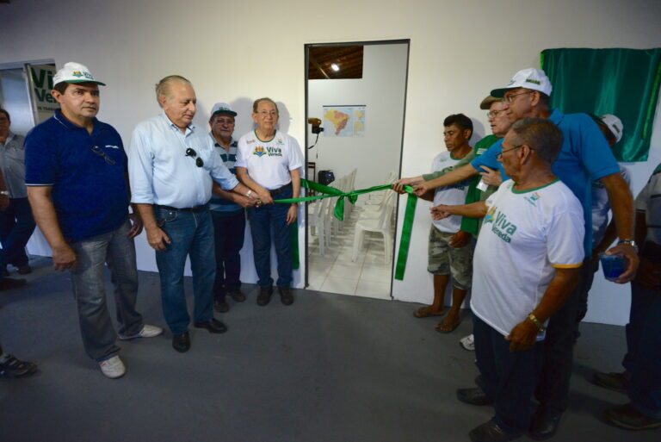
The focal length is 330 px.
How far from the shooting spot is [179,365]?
7.27ft

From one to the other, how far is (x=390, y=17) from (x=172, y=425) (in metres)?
3.16

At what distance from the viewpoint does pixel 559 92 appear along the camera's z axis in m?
2.46

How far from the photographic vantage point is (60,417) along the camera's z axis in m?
1.80

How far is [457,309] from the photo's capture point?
2.66m

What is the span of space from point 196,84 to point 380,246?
10.0ft

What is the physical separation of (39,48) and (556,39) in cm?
491

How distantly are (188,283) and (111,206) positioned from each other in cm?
166

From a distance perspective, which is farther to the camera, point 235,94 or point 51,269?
point 51,269

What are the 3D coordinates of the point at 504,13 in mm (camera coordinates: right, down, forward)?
(1317, -1567, 2471)

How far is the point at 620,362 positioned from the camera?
2.31 m

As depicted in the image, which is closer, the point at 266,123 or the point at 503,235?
the point at 503,235

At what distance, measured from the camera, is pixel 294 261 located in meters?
3.29

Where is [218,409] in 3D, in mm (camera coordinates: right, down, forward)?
(-641, 1076, 1866)

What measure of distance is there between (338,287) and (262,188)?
132 centimetres

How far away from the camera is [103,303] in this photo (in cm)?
204

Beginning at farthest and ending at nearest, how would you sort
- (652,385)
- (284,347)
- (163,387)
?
1. (284,347)
2. (163,387)
3. (652,385)

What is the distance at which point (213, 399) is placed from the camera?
76.3 inches

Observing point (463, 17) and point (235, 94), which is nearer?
point (463, 17)

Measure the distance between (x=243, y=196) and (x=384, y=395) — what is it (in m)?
1.72

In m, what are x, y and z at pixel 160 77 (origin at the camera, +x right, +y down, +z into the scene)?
(-1.68, -1.41, 3.23)

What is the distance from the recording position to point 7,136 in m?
3.38

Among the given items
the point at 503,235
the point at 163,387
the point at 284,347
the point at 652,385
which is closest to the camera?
the point at 503,235
